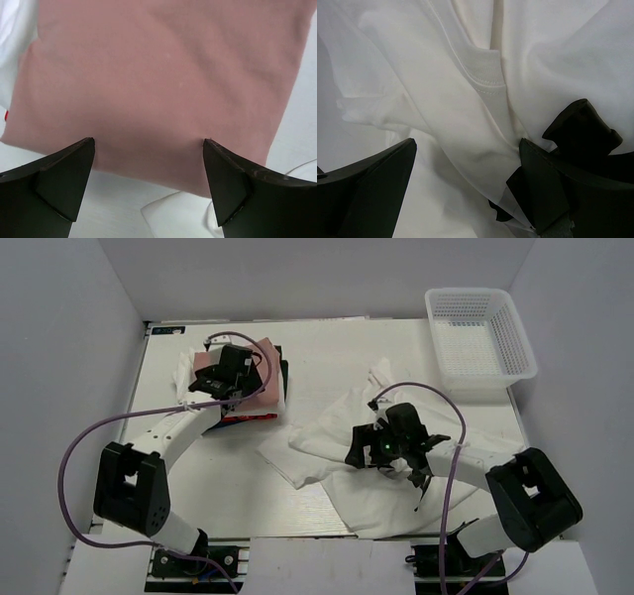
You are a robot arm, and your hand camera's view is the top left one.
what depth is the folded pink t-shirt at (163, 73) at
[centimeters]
Roughly 16.1 centimeters
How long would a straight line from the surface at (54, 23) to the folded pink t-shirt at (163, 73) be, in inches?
Roughly 4.0 inches
